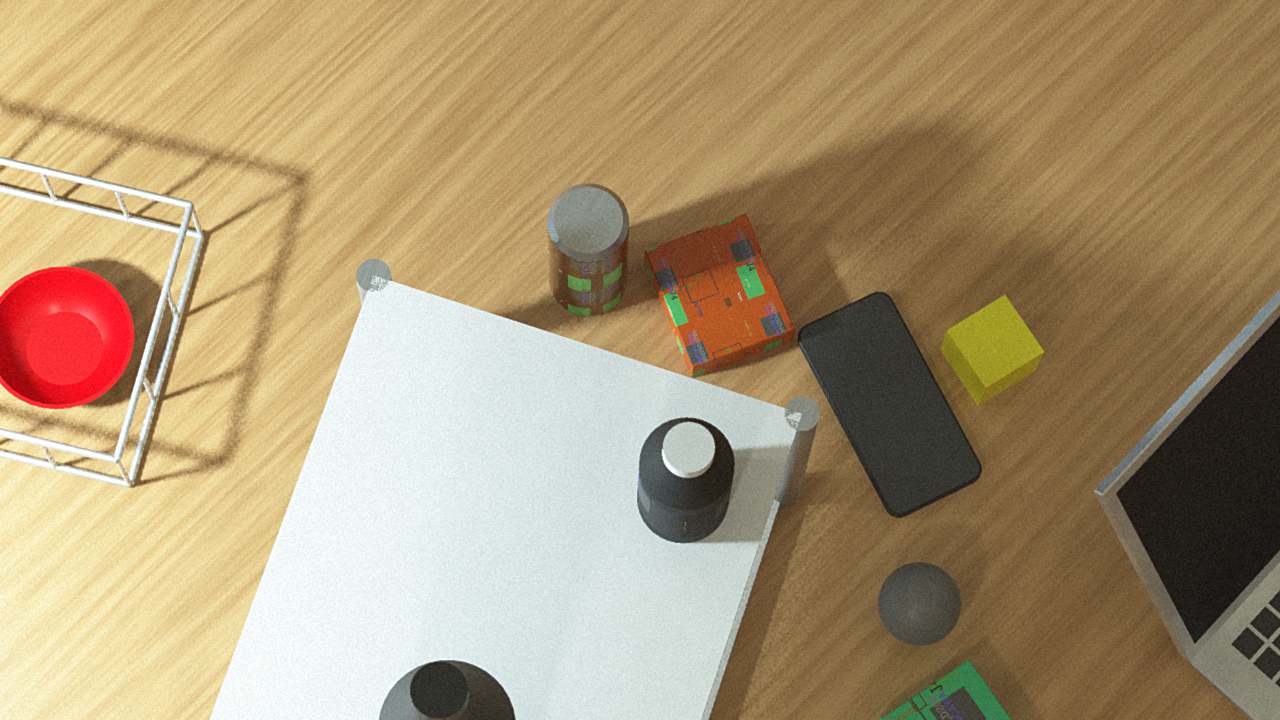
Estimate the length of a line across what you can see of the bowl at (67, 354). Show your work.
Real span ≈ 9.6 cm
Edges: (67, 267), (67, 408)
Apparent span = 408 - 267 = 141 px
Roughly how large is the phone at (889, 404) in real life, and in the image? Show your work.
Real span ≈ 14.7 cm
Edges: (839, 309), (939, 499)
Apparent span = √((939 - 839)² + (499 - 309)²) = 215 px
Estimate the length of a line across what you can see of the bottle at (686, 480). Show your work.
Real span ≈ 5.5 cm
Edges: (638, 474), (731, 486)
Apparent span = √((731 - 638)² + (486 - 474)²) = 94 px
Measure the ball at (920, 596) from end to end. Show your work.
Real span ≈ 5.4 cm
Edges: (920, 562), (920, 645)
Apparent span = 645 - 562 = 83 px
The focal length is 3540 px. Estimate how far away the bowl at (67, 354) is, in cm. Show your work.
Depth = focal length · real span / apparent span = 3540 · 9.6 / 141 = 241.0 cm
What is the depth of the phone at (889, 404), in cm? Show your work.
Depth = focal length · real span / apparent span = 3540 · 14.7 / 215 = 242.0 cm
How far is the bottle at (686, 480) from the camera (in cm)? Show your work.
Depth = focal length · real span / apparent span = 3540 · 5.5 / 94 = 207.1 cm
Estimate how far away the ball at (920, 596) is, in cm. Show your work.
Depth = focal length · real span / apparent span = 3540 · 5.4 / 83 = 230.3 cm
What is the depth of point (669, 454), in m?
2.04
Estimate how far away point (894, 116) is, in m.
2.45
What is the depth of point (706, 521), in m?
2.12
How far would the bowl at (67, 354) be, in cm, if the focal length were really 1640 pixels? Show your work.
Depth = focal length · real span / apparent span = 1640 · 9.6 / 141 = 111.7 cm
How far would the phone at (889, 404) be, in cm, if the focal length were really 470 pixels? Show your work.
Depth = focal length · real span / apparent span = 470 · 14.7 / 215 = 32.1 cm
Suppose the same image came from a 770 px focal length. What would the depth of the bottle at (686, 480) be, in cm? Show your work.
Depth = focal length · real span / apparent span = 770 · 5.5 / 94 = 45.1 cm
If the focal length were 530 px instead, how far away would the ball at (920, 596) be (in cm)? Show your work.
Depth = focal length · real span / apparent span = 530 · 5.4 / 83 = 34.5 cm
